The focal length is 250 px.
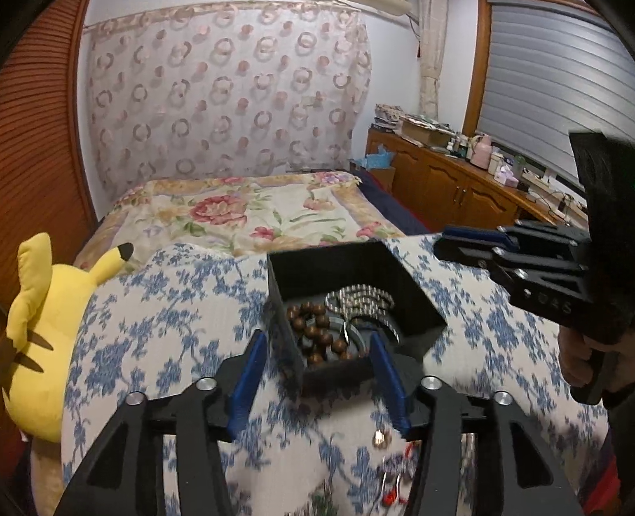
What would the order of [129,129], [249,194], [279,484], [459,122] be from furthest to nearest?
[459,122]
[129,129]
[249,194]
[279,484]

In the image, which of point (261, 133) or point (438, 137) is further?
point (261, 133)

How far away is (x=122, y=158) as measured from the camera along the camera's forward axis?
1447 millimetres

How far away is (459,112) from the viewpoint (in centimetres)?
159.8

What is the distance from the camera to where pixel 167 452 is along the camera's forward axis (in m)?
0.127

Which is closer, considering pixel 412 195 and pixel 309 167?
pixel 412 195

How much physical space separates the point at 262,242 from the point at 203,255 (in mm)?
211

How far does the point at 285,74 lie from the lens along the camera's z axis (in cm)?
159.4

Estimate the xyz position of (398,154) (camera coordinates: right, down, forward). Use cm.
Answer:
(63.9, -82.9, 184.0)

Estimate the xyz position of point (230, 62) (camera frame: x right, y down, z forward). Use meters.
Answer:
(-0.640, -1.468, 1.391)

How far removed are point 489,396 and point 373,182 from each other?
135.9 centimetres

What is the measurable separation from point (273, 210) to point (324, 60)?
1509 mm

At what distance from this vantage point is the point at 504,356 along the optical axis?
0.224 metres

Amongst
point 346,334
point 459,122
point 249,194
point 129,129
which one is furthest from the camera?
point 459,122

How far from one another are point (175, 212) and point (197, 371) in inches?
38.80

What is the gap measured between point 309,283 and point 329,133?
2045 millimetres

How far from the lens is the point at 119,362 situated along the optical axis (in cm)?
17.9

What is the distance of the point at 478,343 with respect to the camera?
24.0 cm

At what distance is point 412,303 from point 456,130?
2.106 metres

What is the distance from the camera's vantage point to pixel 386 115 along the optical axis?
1.962 m

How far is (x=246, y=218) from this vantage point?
3.220 ft

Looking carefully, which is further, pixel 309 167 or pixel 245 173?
pixel 309 167

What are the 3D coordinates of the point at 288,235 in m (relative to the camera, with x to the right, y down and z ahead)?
(-0.103, -0.078, 0.892)
